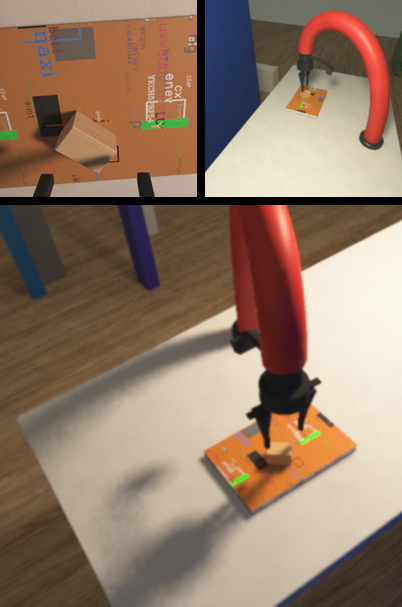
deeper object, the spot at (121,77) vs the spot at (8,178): The spot at (8,178)
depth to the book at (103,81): 17.5 cm
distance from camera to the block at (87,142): 16.6 cm
